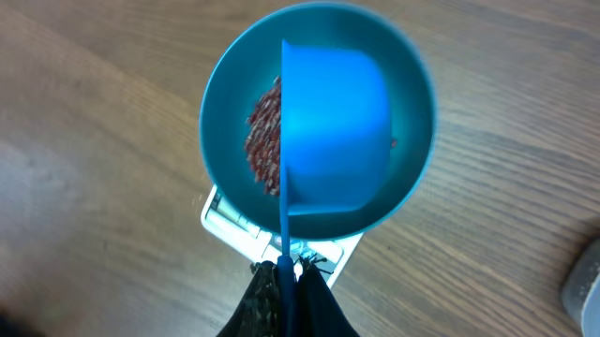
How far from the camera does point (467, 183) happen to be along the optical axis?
0.278 m

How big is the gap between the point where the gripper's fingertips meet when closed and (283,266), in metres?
0.014

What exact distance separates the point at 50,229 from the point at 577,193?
1.901ft

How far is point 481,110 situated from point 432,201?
95 mm

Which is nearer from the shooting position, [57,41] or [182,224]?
[182,224]

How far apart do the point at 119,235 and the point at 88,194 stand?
0.069 m

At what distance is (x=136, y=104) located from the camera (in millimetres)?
366

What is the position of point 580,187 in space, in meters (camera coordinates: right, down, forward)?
(0.243, 0.018, 0.258)

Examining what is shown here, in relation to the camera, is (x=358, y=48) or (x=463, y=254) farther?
(x=463, y=254)

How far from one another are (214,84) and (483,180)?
0.816 feet

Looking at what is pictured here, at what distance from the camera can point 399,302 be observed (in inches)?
11.34

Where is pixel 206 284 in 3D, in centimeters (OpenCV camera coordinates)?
(-10.0, 13.0, 33.5)

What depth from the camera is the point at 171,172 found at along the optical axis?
1.153ft

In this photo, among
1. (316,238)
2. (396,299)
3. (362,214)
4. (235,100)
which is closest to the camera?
(316,238)

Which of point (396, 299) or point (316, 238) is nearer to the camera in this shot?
point (316, 238)

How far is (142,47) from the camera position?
368mm

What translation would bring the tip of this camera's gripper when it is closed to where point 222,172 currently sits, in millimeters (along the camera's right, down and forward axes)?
(-59, -30, 145)

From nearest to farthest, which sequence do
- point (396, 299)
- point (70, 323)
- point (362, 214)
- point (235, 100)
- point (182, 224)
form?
1. point (362, 214)
2. point (235, 100)
3. point (396, 299)
4. point (182, 224)
5. point (70, 323)

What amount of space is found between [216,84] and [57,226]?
12.65 inches

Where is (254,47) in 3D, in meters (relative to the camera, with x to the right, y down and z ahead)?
(-0.034, -0.094, 0.238)

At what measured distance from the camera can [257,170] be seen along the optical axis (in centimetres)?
26.9

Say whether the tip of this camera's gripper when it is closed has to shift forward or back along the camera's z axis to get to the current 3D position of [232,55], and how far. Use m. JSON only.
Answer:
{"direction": "forward", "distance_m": 0.136}

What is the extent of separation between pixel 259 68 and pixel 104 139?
0.242 m

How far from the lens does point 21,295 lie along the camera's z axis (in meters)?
0.397

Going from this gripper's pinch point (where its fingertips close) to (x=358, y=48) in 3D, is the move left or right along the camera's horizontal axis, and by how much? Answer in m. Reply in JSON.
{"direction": "right", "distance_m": 0.049}

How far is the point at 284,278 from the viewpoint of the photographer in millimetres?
78

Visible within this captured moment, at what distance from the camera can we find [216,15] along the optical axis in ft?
1.136
